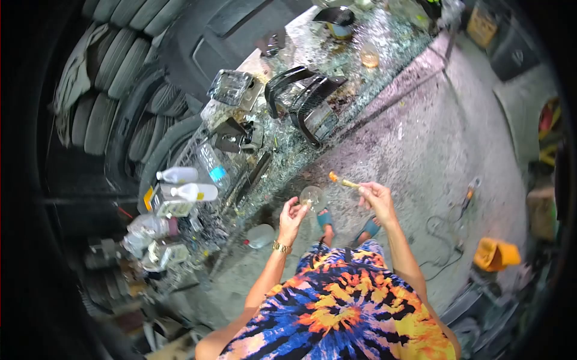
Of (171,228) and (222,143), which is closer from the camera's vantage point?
(222,143)

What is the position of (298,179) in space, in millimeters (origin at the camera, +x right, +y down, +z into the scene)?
(87, 16, 1434)

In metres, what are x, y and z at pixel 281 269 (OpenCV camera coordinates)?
(-0.016, 0.248, 0.452)

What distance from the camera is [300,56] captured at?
28.84 inches

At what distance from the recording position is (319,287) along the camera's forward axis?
350 mm

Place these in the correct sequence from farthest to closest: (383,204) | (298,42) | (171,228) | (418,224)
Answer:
(418,224) → (171,228) → (298,42) → (383,204)

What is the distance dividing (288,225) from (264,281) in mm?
167

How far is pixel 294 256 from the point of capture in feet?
4.97

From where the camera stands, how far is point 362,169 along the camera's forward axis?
4.169 ft

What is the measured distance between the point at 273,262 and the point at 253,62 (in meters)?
0.91

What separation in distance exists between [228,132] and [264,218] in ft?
3.12

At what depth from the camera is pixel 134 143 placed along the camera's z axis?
126.9 cm

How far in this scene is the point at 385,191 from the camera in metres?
0.41

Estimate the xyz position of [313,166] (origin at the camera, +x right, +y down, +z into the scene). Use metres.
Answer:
(0.201, -0.083, 1.436)

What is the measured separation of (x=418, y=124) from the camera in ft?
3.58

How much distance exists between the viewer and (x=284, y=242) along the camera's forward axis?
0.47m

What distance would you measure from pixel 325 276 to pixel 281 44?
2.617 ft

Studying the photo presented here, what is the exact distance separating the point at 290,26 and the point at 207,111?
0.66 metres

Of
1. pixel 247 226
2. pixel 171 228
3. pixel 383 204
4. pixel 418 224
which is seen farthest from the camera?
pixel 247 226

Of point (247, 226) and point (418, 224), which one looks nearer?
point (418, 224)

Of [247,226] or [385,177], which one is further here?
[247,226]

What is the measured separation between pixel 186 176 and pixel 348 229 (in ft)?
3.71

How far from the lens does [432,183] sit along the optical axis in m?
1.03
